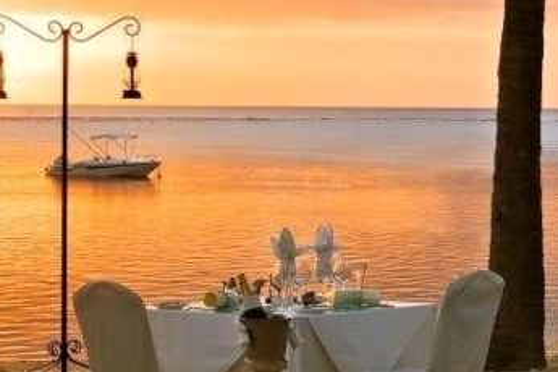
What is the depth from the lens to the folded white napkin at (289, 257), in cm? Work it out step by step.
Opposite edges: (286, 227), (286, 282)
Actual size across the line of sight: about 24.6 cm
Size in the image = 282 - 227 = 55 px
Focal length: about 1700 px
Distance from the camera = focal length * actual size / size in the image = 1700 * 24.6 / 55 = 760.4 cm
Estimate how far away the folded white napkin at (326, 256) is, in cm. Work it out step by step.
Opposite edges: (325, 225), (327, 280)
Actual size across the line of sight: about 25.3 cm
Size in the image = sqrt((327 - 325)^2 + (280 - 225)^2) = 55 px
Distance from the camera = focal length * actual size / size in the image = 1700 * 25.3 / 55 = 782.0 cm
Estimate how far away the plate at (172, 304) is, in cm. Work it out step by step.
Opposite edges: (156, 304), (188, 304)
Actual size across the line of sight: about 14.1 cm
Size in the image = 188 - 156 = 32 px
Distance from the camera = focal length * actual size / size in the image = 1700 * 14.1 / 32 = 749.1 cm
